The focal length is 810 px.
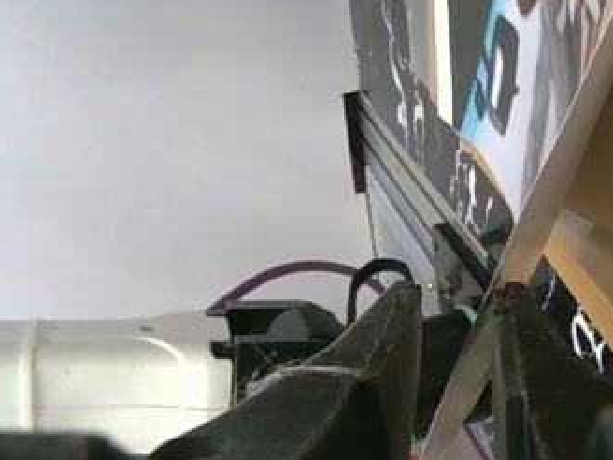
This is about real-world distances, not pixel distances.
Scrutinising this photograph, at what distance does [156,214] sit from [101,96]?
0.346 ft

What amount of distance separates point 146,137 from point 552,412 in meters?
0.61

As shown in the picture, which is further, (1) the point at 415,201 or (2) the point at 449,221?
(1) the point at 415,201

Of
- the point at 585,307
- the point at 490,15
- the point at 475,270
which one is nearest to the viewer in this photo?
the point at 585,307

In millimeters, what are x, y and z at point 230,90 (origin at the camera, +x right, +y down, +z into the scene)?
(-55, -109, 656)

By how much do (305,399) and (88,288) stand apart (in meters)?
0.65

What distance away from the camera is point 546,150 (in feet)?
0.97

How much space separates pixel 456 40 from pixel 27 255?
0.44 m

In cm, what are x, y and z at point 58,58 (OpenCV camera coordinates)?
(-17.0, -12.2, 62.4)

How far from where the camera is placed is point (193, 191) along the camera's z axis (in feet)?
2.28

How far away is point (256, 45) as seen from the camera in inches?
25.30

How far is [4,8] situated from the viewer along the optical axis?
601mm

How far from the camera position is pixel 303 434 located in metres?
0.08

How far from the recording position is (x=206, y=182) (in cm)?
69.0

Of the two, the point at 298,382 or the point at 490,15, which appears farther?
the point at 490,15

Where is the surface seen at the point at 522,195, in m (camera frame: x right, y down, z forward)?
(0.090, -0.014, 0.329)

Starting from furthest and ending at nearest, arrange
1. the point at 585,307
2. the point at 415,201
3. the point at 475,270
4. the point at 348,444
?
the point at 415,201
the point at 475,270
the point at 585,307
the point at 348,444

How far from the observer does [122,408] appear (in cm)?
38.9

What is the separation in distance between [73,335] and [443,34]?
0.732ft

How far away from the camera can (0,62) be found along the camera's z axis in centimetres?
61.9

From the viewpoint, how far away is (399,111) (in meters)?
0.54

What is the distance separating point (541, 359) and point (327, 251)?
0.65 meters

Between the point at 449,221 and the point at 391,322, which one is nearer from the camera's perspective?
the point at 391,322
